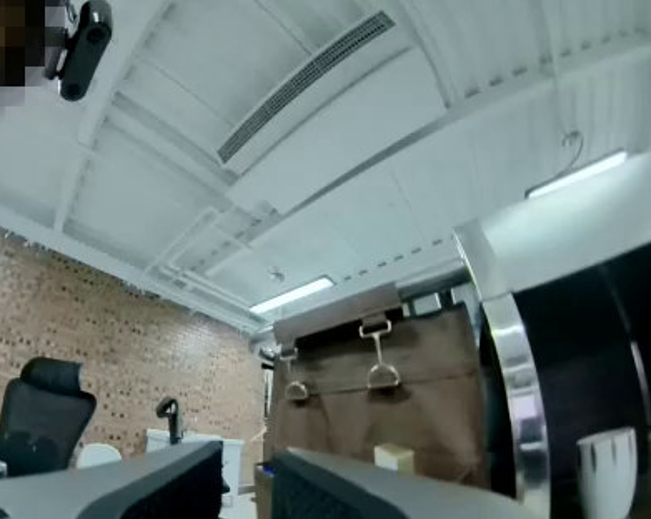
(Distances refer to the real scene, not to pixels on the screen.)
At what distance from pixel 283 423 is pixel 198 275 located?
3033 mm

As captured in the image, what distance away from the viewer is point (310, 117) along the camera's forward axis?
162.2 centimetres

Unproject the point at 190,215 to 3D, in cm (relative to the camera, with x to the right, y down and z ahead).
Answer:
(-131.9, -49.9, 232.7)

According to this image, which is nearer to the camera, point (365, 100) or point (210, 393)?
point (365, 100)

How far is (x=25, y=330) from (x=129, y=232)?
1524 mm

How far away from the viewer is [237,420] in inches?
109.73

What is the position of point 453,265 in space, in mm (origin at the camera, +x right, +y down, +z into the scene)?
(120, 2, 239)

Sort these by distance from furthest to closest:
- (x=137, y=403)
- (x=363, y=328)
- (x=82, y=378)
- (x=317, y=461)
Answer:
(x=137, y=403), (x=82, y=378), (x=363, y=328), (x=317, y=461)

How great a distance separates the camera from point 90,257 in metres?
2.103

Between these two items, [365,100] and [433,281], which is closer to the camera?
[433,281]

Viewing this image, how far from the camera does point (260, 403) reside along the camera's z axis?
3.256 metres

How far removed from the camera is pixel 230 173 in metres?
2.129

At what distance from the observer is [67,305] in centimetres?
168.0

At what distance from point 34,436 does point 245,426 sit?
2879mm

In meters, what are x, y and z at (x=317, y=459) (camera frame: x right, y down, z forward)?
(0.001, 0.074, 0.077)

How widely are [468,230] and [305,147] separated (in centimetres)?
171.5

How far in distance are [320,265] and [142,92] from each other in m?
2.516

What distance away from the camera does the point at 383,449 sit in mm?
187

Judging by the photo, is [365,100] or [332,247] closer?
[365,100]

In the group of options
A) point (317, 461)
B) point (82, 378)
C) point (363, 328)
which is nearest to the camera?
point (317, 461)

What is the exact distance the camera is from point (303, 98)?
1.530 m

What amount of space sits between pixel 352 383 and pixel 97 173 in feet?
8.871

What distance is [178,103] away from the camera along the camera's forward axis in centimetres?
159.8
